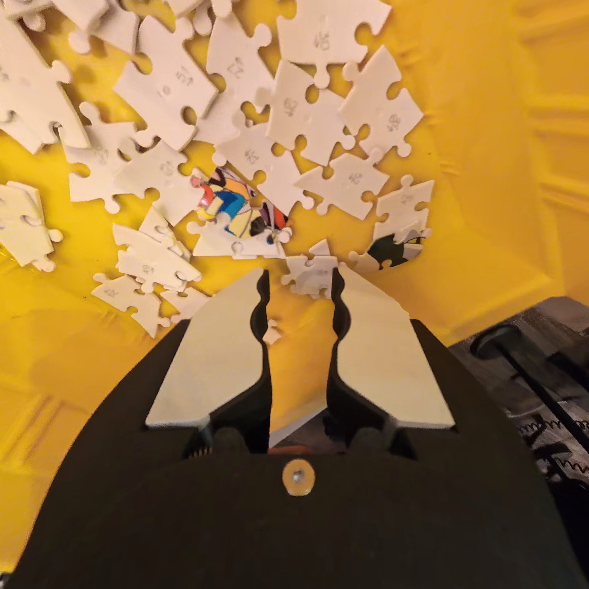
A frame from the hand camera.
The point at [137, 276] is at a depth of 13.6 centimeters.
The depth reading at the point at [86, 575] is 4.0 centimeters.
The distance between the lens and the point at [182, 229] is 12.5 centimeters.
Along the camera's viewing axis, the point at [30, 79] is 8.7 centimeters out.
